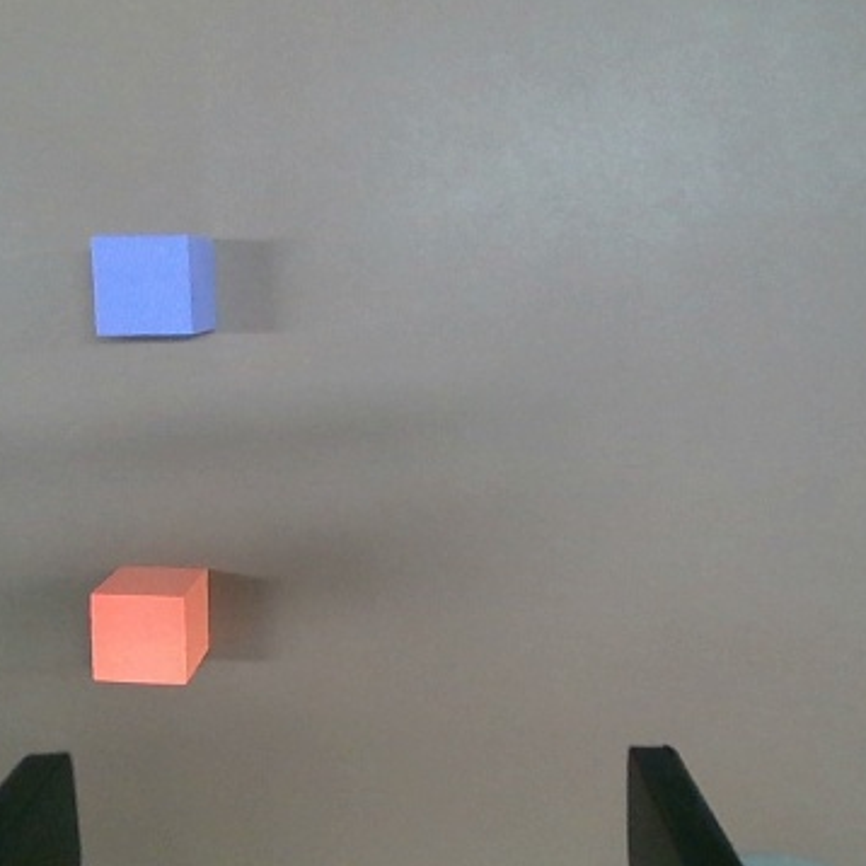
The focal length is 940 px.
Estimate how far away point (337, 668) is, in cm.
67.0
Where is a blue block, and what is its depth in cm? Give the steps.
Pixel: (153, 281)
Edges: (154, 235), (154, 335)
Span in the image = 335 - 235 = 100 px
Real span ≈ 6.0 cm
Depth = focal length * real span / span in the image = 940 * 6.0 / 100 = 56.4 cm
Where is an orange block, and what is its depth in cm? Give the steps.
Pixel: (148, 608)
Edges: (148, 567), (148, 683)
Span in the image = 683 - 567 = 116 px
Real span ≈ 7.8 cm
Depth = focal length * real span / span in the image = 940 * 7.8 / 116 = 63.2 cm
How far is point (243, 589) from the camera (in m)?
0.663
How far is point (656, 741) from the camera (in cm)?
67.1
